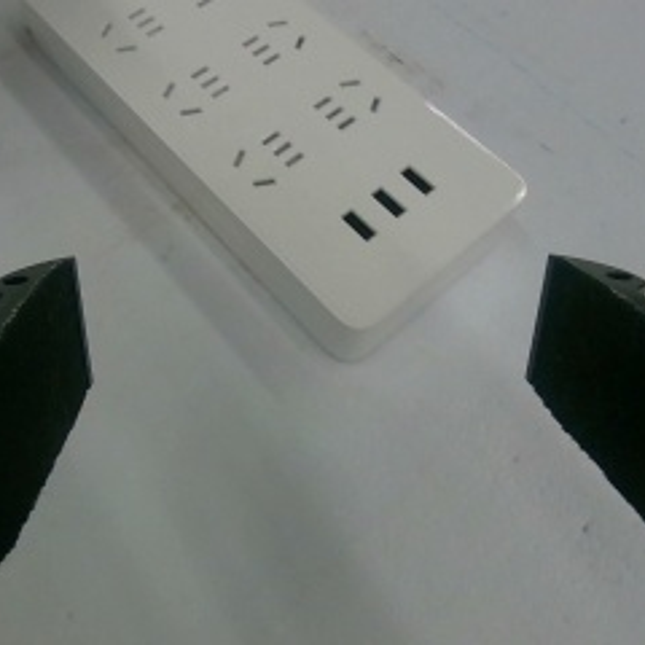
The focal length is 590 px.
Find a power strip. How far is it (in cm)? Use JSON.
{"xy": [348, 192], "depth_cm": 19.6}
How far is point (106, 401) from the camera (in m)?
0.20
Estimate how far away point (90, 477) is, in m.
0.19
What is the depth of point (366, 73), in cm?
21.5
